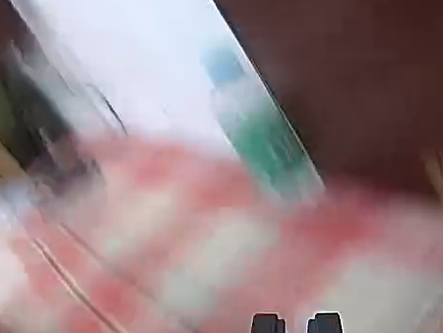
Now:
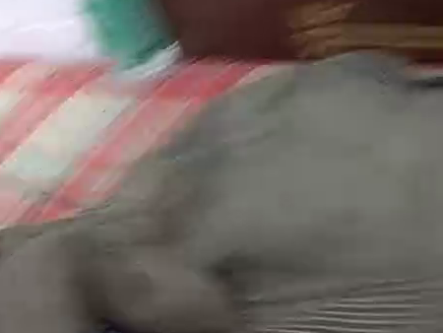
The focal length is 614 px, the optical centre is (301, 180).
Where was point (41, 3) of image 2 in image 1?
[193, 108]
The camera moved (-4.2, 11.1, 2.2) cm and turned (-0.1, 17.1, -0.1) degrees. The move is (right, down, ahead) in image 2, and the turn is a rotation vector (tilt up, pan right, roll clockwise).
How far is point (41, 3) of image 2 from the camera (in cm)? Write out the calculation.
In image 1: (193, 108)
Lens distortion: too large to triangulate
Estimated depth: about 62.3 cm
